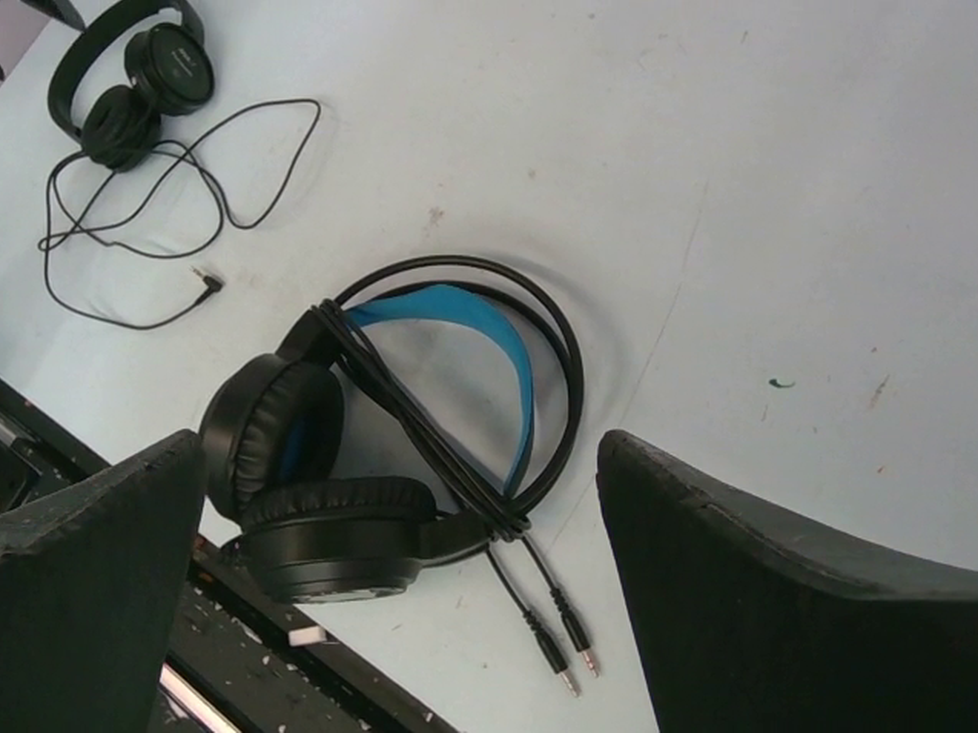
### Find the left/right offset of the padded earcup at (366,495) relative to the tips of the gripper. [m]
0.017 to the left

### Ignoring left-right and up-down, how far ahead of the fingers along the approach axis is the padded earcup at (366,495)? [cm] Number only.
7.5

